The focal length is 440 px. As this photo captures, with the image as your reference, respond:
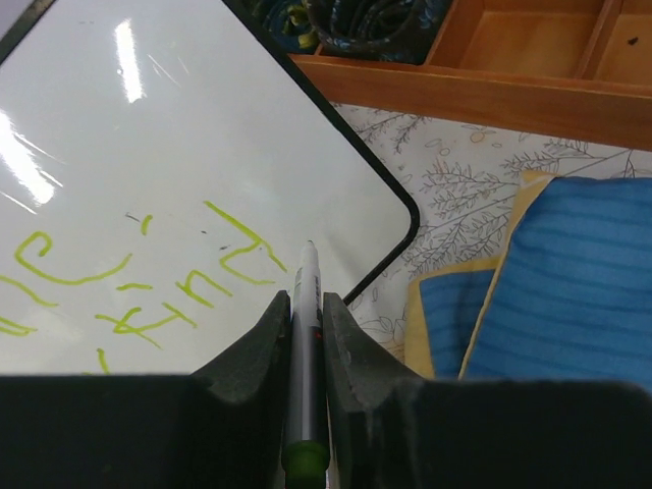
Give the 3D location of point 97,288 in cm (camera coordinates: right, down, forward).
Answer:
(-12.0, 2.3, 22.5)

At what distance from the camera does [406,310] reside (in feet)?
0.90

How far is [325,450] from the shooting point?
82 mm

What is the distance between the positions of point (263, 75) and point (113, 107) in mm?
70

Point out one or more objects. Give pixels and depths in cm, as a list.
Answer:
- grey marker [306, 336]: 11.5 cm

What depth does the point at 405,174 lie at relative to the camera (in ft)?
1.01

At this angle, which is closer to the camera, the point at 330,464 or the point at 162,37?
the point at 330,464

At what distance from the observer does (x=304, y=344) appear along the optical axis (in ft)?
0.37

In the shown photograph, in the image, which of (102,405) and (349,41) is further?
(349,41)

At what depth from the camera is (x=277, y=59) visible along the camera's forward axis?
0.21 meters

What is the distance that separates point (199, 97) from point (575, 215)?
19.9 centimetres

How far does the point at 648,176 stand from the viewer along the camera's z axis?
245 mm

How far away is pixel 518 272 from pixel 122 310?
209mm

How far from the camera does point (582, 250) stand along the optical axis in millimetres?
229

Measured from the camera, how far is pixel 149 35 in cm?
19.1

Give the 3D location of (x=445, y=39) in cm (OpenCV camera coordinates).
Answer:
(7.5, -12.9, 27.9)

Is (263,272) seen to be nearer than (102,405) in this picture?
No

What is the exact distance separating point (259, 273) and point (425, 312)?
97 mm
